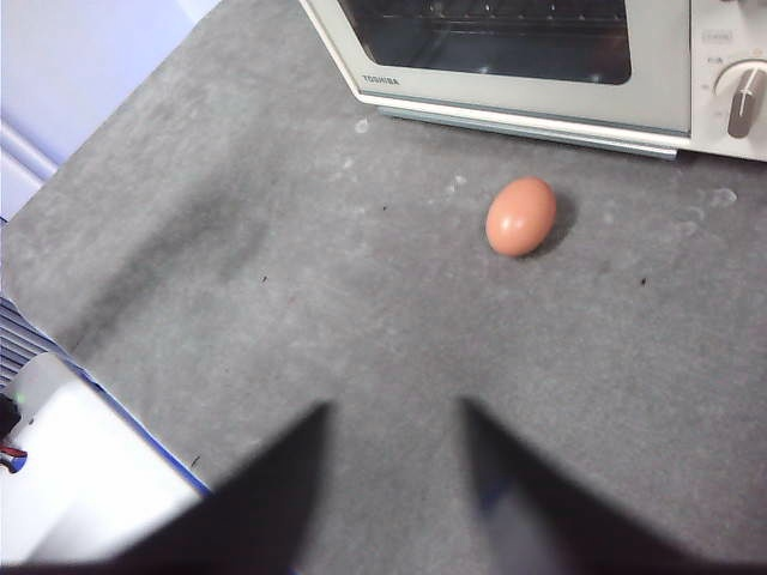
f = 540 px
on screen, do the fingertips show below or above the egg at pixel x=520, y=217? below
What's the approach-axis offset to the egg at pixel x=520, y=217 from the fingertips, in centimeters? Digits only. 23.9
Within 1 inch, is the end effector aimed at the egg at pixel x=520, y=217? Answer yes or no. no
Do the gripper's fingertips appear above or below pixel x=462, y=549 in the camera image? above
